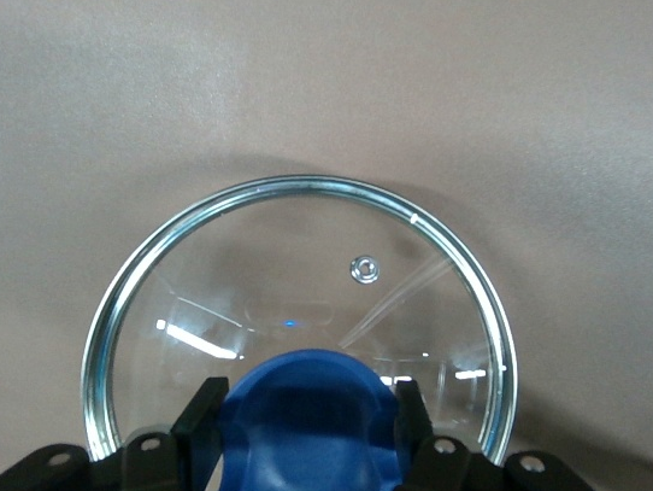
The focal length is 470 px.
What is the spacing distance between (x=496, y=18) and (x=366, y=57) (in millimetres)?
62

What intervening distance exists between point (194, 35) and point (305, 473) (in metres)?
0.20

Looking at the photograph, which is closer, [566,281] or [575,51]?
[575,51]

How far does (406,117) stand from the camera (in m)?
0.22

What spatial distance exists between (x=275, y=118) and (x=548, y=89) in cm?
13.1

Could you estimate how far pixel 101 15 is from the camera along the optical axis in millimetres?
224

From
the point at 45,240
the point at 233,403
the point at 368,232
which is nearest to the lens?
the point at 233,403

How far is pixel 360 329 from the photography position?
21.1 centimetres

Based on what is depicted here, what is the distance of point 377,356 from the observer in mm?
213

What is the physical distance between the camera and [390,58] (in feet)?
0.72

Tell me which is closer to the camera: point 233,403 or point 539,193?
point 233,403

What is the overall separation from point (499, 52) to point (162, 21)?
160 mm

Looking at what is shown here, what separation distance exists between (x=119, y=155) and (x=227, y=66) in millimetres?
71

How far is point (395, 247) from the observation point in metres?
0.20

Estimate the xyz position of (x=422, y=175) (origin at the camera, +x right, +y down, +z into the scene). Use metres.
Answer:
(0.048, -0.035, 0.230)

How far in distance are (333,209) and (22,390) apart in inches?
8.71

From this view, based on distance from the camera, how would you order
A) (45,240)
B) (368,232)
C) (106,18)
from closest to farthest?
1. (368,232)
2. (106,18)
3. (45,240)

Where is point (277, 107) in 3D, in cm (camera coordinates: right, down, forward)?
(-2.4, -6.7, 22.8)

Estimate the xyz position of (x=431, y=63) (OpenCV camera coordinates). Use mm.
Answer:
(50, -86, 217)

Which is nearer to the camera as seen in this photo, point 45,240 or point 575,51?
point 575,51

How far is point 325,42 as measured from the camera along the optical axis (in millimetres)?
219

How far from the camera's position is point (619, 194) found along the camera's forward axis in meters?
0.22

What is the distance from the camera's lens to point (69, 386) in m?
0.28
